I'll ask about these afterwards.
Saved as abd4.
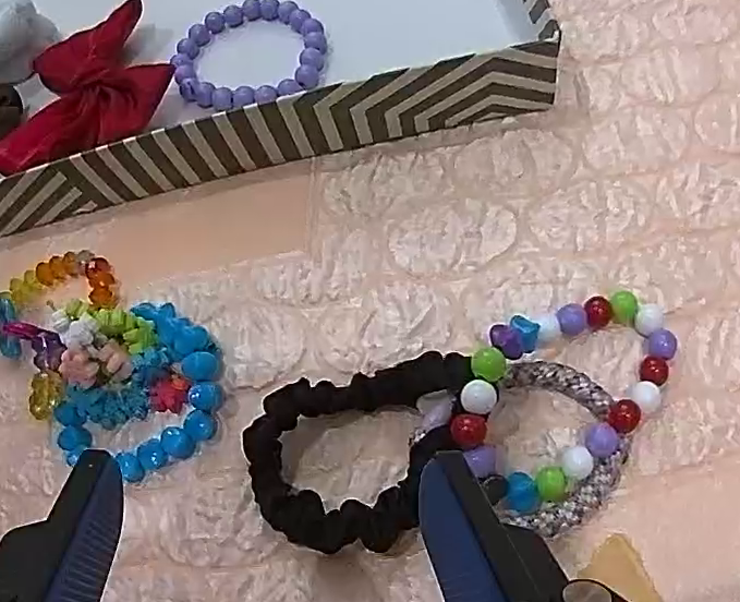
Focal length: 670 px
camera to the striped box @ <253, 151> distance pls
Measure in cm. 22.9 cm.
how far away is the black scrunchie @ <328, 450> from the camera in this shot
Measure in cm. 19.3 cm.
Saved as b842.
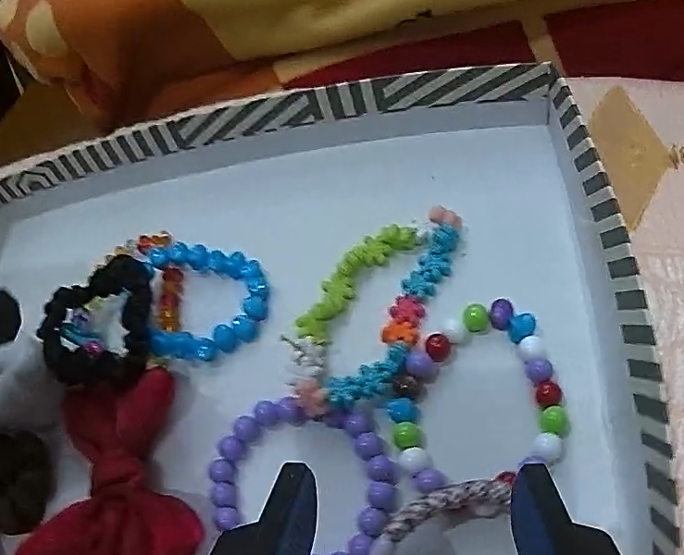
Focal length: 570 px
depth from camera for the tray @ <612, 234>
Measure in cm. 17.9 cm.
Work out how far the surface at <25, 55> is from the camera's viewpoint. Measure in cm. 28.7 cm.
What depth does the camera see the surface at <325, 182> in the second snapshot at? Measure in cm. 26.1 cm.
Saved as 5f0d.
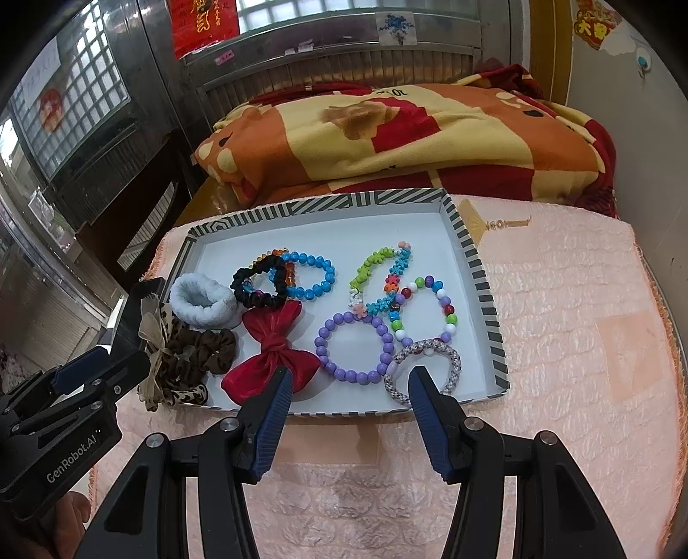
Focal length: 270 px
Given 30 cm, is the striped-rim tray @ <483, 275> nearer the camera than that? Yes.
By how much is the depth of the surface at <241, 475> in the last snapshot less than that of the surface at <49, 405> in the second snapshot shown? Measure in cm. 15.5 cm.
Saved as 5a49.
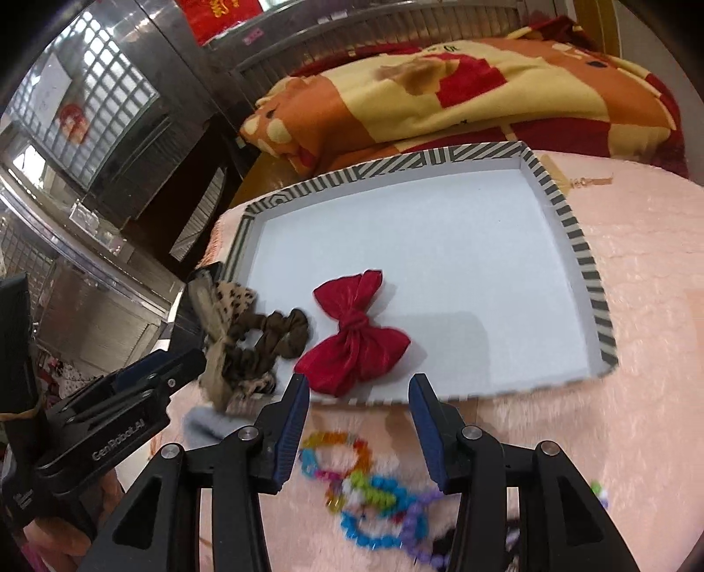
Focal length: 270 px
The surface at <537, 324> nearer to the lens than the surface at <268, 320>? Yes.
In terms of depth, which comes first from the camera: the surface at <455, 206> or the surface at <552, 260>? The surface at <552, 260>.
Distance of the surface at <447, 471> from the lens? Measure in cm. 6.4 cm.
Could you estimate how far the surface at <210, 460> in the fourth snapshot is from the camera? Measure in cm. 6.6 cm.
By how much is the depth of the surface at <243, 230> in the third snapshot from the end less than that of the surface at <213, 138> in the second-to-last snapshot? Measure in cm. 4.9 cm.
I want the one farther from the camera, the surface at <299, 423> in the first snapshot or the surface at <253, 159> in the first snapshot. The surface at <253, 159> in the first snapshot.
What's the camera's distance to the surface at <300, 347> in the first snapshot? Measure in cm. 20.9 cm.
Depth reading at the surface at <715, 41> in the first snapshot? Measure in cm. 23.9 cm.
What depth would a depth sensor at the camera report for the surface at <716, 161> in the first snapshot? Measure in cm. 21.6 cm.
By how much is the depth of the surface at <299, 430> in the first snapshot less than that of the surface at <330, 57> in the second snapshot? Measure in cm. 8.4 cm.
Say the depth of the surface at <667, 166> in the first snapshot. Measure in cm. 21.9 cm.
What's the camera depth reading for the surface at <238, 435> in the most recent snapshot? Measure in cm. 7.3 cm.
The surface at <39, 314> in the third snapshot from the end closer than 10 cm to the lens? No.
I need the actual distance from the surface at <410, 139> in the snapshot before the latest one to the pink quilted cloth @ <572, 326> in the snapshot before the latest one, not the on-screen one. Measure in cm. 28.0 cm.
